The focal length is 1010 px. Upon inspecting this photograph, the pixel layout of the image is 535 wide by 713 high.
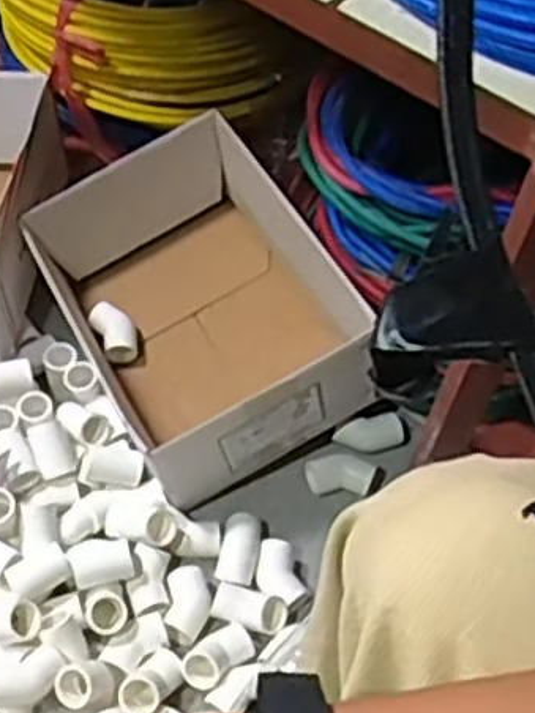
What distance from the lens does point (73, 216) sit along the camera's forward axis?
0.989m

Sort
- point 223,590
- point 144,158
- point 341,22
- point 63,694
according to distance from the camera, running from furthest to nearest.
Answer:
point 144,158
point 223,590
point 63,694
point 341,22

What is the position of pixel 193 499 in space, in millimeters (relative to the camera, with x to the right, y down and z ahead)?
(-65, 125, 875)

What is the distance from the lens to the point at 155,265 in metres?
1.030

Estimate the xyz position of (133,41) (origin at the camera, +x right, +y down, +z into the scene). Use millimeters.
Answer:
(-136, -318, 1021)

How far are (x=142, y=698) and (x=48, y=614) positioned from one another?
0.099 metres

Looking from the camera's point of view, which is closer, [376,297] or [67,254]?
[376,297]

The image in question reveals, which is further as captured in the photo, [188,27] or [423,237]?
[188,27]

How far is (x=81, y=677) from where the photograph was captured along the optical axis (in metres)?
0.752

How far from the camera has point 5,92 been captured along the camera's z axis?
1.036 meters

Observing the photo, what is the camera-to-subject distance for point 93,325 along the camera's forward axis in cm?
97.6

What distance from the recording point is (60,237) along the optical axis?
995mm

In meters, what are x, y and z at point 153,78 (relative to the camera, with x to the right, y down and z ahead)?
(-0.120, -0.291, 1.057)

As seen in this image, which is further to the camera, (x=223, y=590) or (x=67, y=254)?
(x=67, y=254)

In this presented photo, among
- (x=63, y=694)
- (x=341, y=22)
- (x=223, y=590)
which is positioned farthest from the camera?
(x=223, y=590)

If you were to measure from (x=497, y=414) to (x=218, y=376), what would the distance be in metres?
0.263

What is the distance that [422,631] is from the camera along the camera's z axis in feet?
1.271

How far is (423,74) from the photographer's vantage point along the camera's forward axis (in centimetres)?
64.0

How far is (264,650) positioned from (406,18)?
48.9 centimetres

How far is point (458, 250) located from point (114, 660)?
675 mm

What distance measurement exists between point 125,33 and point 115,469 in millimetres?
446

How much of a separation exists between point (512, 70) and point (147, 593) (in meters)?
0.485

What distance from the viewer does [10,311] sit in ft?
3.025
